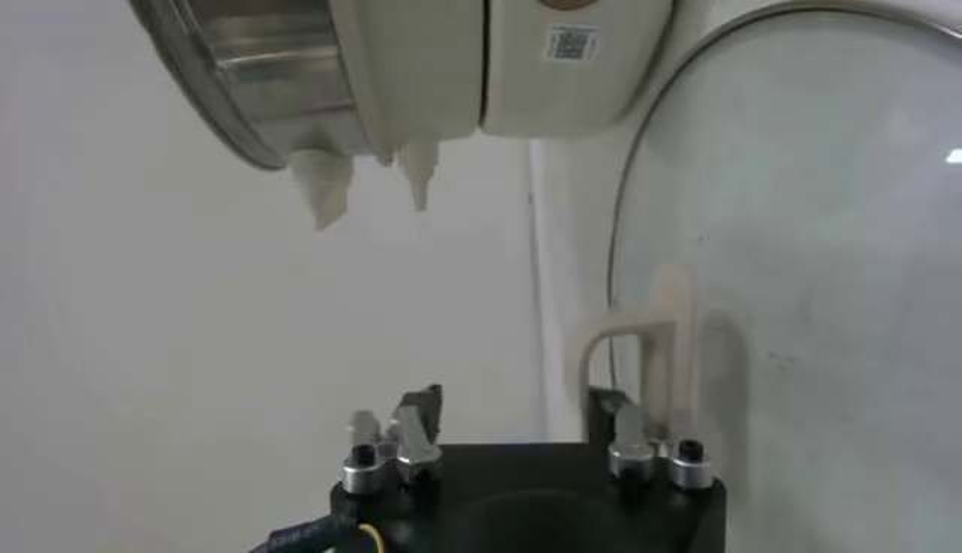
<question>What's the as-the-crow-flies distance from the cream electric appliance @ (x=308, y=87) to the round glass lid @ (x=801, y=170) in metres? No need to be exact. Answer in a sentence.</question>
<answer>Measured point to point, the cream electric appliance @ (x=308, y=87) and the round glass lid @ (x=801, y=170) are 0.20 meters apart.</answer>
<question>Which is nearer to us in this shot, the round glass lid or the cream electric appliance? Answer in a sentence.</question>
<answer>When the round glass lid and the cream electric appliance are compared by distance to the camera, the closer is the round glass lid.</answer>
